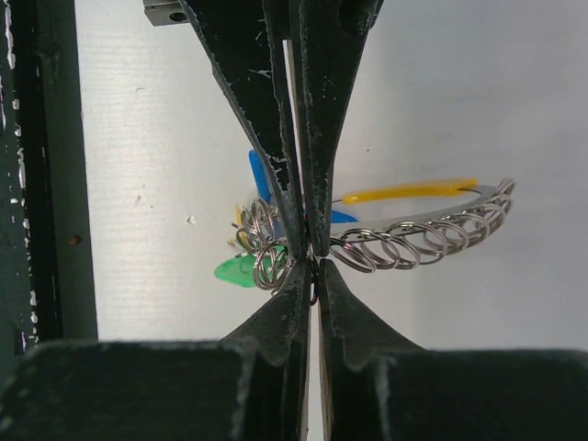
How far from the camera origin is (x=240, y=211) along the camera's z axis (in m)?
0.28

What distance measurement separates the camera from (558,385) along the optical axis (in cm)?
3.0

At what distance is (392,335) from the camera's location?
0.08 m

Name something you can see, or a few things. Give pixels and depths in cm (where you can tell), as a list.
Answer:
- keyring (422, 233)
- green tag (235, 269): 28.8 cm
- blue tag (257, 171)
- yellow-orange band (408, 191)

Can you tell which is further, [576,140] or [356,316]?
[576,140]

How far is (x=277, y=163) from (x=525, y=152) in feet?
0.82

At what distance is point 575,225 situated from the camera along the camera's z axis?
0.29 metres

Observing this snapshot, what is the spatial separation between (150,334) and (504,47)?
13.07 inches

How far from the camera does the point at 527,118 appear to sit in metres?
0.28

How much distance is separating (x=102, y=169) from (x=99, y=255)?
0.06 m

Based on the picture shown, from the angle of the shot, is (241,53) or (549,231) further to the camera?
(549,231)

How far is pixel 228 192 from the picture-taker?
0.931ft

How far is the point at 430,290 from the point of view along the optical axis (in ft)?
0.95

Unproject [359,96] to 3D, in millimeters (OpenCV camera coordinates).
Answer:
(47, -88, 279)

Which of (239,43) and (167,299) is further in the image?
(167,299)

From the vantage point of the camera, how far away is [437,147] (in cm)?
28.2

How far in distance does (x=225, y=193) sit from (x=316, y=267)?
0.547 feet

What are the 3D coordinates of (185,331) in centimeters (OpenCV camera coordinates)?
(-7.9, 8.1, 29.2)
